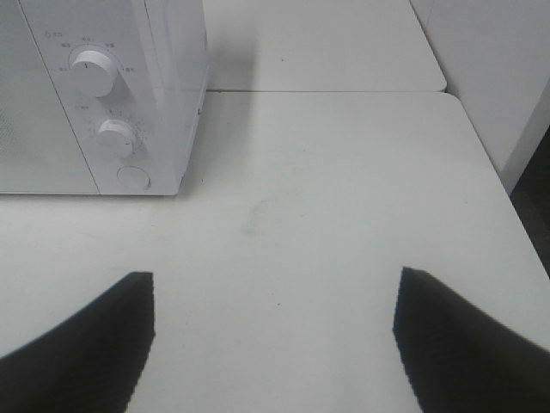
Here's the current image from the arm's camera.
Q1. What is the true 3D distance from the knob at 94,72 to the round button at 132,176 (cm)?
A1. 14.0cm

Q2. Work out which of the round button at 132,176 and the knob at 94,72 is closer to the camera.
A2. the knob

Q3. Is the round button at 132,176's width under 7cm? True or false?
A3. true

